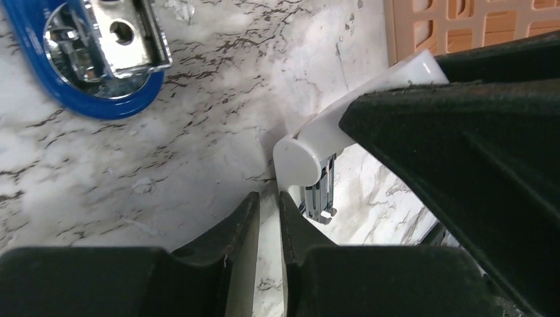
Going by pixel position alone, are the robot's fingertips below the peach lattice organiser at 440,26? yes
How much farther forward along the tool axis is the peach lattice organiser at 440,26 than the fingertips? 10.1 cm
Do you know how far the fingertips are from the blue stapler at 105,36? 10.1 cm
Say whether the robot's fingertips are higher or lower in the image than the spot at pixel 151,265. higher
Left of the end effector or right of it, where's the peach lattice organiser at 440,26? right
